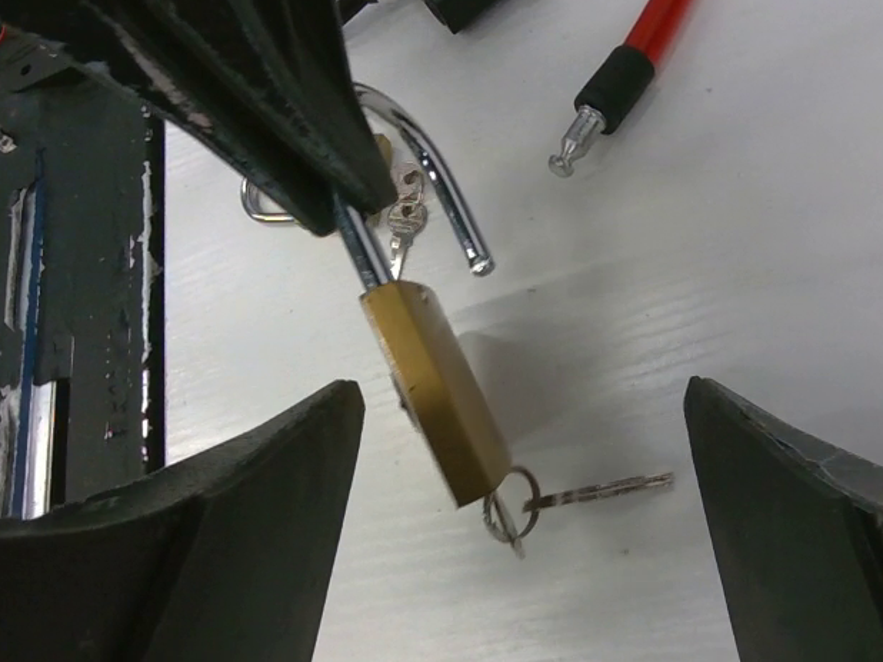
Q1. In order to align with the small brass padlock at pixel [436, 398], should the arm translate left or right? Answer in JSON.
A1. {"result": "left"}

